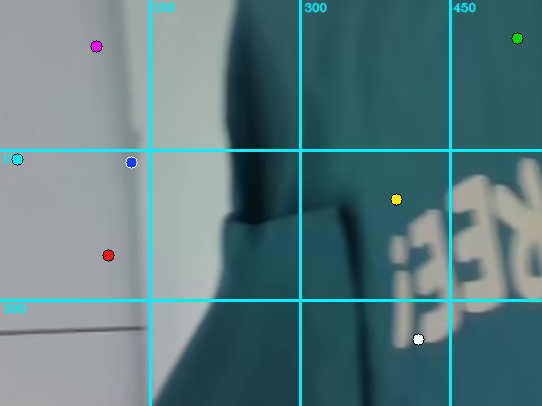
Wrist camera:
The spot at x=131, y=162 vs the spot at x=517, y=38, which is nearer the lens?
spot at x=517, y=38
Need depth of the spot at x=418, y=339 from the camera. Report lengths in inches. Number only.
18.5
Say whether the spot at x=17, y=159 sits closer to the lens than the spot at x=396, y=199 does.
no
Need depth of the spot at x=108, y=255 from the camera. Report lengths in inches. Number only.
43.3
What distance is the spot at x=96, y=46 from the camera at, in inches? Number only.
46.5
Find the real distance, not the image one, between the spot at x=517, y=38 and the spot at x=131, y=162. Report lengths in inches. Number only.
28.1
